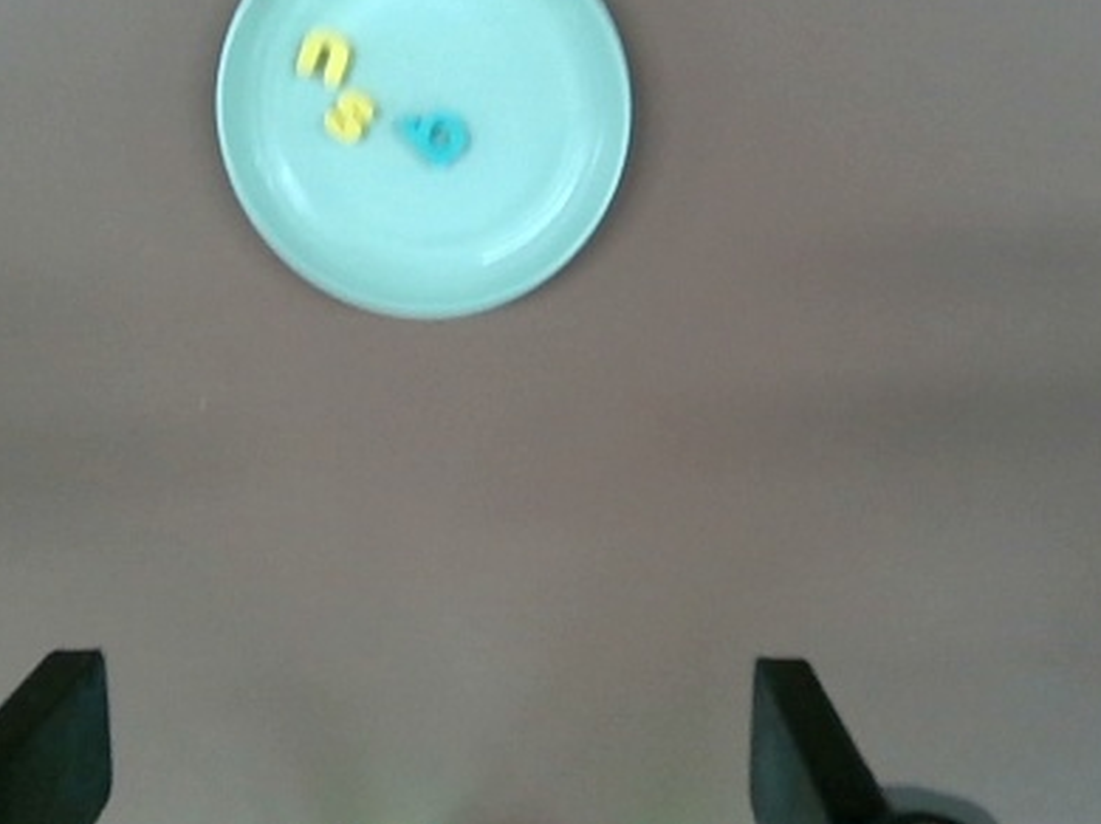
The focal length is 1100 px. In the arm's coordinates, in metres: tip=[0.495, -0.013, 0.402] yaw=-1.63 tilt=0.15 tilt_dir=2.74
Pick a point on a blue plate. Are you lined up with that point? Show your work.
Blue plate: pixel (470, 23)
Where the gripper would land: (521, 202)
Error right in the image ≈ -0.024 m
Error up in the image ≈ 0.087 m
Image right, in the arm's axes = (cos(yaw), sin(yaw)) = (cos(-1.63), sin(-1.63)) = (-0.059, -0.998)
Image up, in the arm's axes = (-sin(yaw), cos(yaw)) = (0.998, -0.059)
Move = error right × image right + error up × image up = -0.024 × (-0.059, -0.998) + 0.087 × (0.998, -0.059) = (0.088, 0.019) m
Goal = tip + move = (0.495, -0.013) + (0.088, 0.019) = (0.583, 0.006) m
Distance to move = √(0.088² + 0.019²) = 0.090 m
Lined up (within 0.02 m)? 0.090 ≥ 0.02, so no
